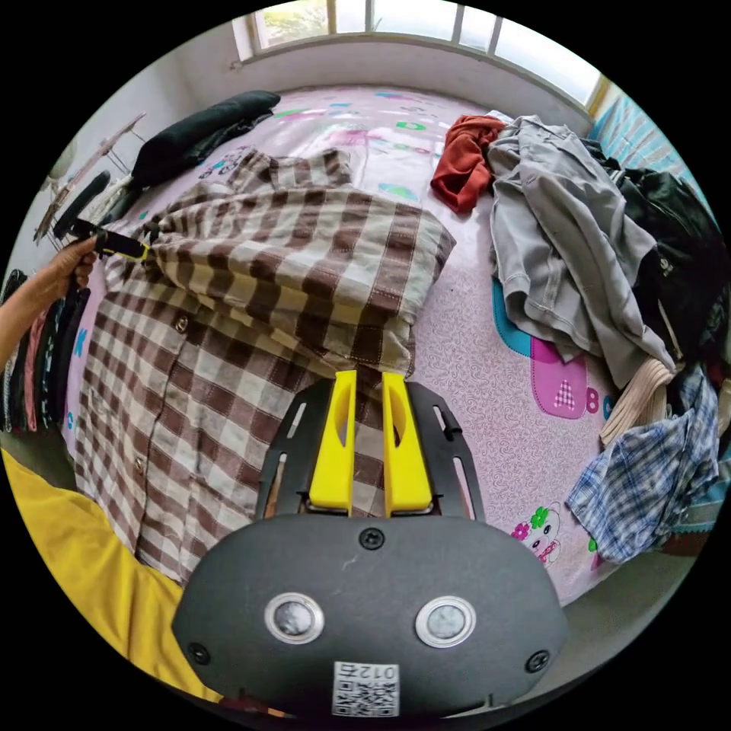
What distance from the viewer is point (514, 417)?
203 mm

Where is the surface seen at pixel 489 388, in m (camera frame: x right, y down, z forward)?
(0.135, 0.019, 0.209)

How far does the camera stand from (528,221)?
216mm

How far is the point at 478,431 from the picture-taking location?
7.89 inches

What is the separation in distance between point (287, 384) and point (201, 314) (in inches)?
5.70

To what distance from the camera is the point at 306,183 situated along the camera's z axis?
0.783 feet

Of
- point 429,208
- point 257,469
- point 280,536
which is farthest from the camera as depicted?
point 429,208

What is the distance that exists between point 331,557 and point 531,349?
0.290m

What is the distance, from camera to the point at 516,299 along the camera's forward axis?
0.198 m

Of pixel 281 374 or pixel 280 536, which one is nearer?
pixel 280 536

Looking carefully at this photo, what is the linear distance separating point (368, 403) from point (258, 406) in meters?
0.109

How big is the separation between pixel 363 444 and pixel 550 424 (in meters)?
0.235

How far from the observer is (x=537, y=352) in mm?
218

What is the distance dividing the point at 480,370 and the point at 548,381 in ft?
0.356

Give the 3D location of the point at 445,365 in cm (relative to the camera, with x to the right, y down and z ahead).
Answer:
(8.4, -0.6, 21.3)

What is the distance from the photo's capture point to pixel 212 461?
179mm

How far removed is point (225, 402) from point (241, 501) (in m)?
0.103

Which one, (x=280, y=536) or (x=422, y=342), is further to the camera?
(x=422, y=342)

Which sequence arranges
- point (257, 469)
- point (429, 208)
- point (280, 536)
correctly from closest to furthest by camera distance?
point (280, 536), point (257, 469), point (429, 208)

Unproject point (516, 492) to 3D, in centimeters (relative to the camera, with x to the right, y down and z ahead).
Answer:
(17.6, 14.1, 18.7)

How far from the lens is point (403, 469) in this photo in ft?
0.221

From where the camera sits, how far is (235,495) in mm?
170

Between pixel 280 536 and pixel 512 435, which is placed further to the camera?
pixel 512 435
